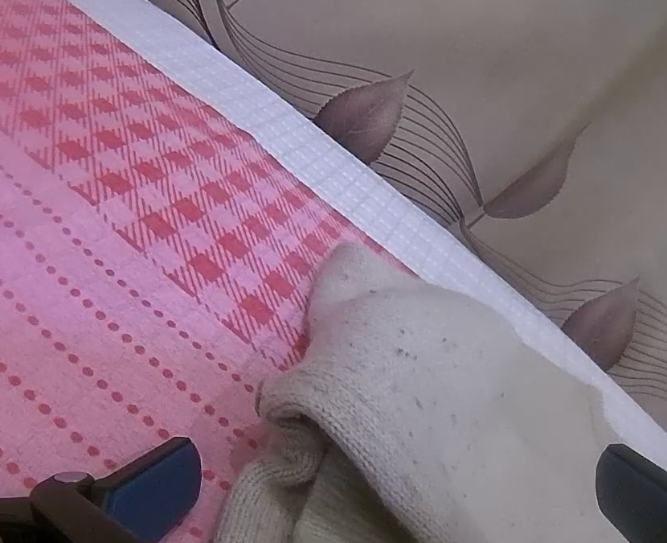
Input: Which has more distance from the camera: the point at x=119, y=18 or the point at x=203, y=294?
A: the point at x=203, y=294 B: the point at x=119, y=18
Output: B
Input: The point at x=56, y=227 — depth?
A: 69cm B: 37cm C: 20cm
Output: C
Input: Determine whether the point at x=1, y=149 is positioned farther from the camera than the point at x=118, y=347.
A: No B: Yes
Output: B
